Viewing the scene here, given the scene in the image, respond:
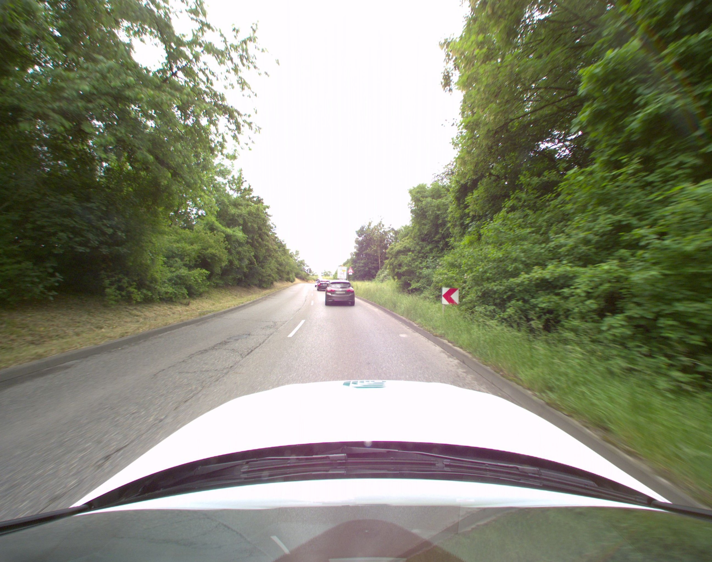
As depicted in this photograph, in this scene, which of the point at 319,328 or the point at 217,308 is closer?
the point at 319,328

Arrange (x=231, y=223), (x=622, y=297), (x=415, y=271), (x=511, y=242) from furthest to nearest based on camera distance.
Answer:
(x=231, y=223)
(x=415, y=271)
(x=511, y=242)
(x=622, y=297)

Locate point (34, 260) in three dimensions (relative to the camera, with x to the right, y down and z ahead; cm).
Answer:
(-840, -48, 686)

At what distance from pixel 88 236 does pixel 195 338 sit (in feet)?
12.5

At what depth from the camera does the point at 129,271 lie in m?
9.38

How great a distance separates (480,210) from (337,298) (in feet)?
28.7

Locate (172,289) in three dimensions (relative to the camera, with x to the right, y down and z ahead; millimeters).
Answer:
(-8111, 434, 11481)

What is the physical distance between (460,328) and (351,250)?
207 feet

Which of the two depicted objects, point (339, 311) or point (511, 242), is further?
point (339, 311)

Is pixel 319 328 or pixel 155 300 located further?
pixel 155 300

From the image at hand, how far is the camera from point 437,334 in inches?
260

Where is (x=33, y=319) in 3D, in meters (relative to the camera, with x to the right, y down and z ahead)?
(-7.91, 0.94, 6.44)

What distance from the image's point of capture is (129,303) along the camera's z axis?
31.1 ft

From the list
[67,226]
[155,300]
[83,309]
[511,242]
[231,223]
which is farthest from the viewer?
[231,223]

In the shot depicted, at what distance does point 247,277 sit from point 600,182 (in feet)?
80.4

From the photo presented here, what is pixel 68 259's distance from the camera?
801 centimetres

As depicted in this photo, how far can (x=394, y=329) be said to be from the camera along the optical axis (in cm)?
816

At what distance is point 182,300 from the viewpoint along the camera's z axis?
1252 cm

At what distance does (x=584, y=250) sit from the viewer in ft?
14.4

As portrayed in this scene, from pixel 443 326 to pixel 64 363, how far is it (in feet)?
25.4

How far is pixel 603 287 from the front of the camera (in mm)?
3456

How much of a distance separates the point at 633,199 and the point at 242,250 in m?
19.8

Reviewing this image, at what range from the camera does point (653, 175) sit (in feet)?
12.3
